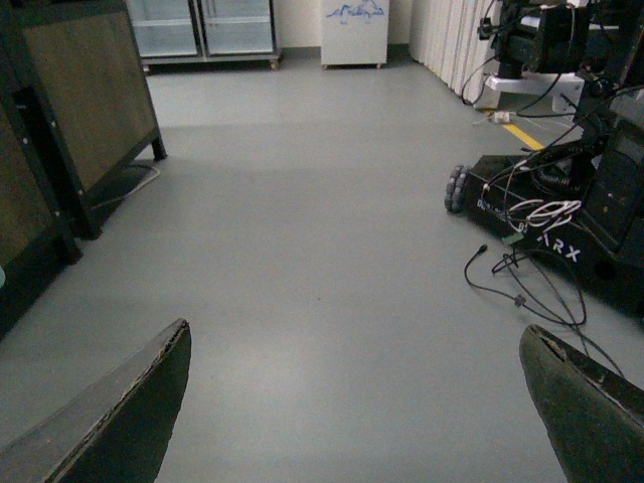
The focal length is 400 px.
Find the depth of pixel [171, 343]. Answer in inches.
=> Pixel [171, 343] sits about 3.4 inches away.
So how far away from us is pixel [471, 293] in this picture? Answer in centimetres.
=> Roughly 97.0 centimetres from the viewpoint.
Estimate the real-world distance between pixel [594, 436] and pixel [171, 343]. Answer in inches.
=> Straight line: 3.4 inches.
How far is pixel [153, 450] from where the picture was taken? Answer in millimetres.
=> Somewhere near 82 millimetres.
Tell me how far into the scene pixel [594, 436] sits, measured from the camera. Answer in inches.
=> About 3.0 inches.
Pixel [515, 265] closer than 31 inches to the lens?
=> no
